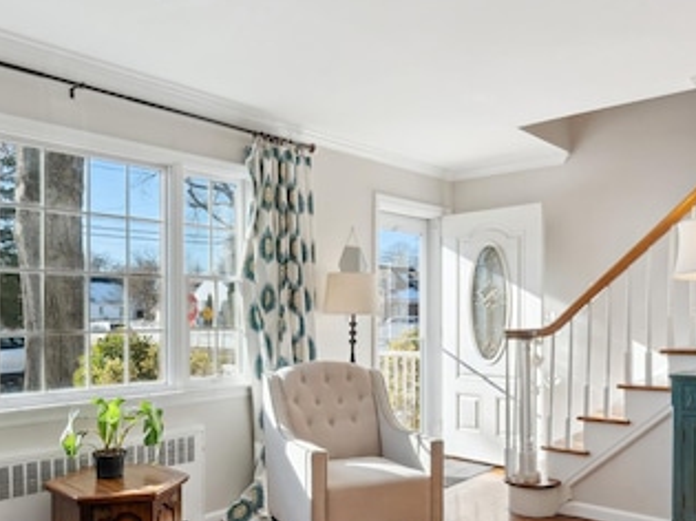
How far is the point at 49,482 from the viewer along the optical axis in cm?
293

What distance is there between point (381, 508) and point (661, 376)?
6.90 ft

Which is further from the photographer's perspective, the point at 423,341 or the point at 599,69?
the point at 423,341

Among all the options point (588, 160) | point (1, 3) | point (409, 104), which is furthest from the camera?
point (588, 160)

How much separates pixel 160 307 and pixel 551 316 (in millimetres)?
3157

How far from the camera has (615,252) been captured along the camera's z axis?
5.22m

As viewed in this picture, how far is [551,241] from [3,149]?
158 inches

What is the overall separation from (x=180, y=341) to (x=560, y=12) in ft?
8.05

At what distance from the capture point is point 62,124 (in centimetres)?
335

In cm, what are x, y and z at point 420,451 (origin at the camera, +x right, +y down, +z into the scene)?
(38, 101, 356)

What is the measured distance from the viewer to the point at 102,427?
9.82 ft

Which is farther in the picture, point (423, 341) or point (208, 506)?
point (423, 341)

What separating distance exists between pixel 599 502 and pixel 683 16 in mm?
2663

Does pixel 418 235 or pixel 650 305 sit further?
pixel 418 235

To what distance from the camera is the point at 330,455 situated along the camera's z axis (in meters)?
3.75

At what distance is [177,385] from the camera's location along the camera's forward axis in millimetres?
3750

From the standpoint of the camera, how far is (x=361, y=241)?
196 inches

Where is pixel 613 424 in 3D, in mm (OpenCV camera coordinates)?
(1548, 976, 4061)

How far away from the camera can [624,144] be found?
17.3 feet

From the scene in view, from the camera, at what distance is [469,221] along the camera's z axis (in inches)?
223

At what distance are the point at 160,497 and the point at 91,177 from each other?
1660 millimetres

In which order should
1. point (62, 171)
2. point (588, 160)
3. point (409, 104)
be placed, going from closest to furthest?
point (62, 171) < point (409, 104) < point (588, 160)

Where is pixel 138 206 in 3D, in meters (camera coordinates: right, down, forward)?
(-1.14, -0.28, 3.72)
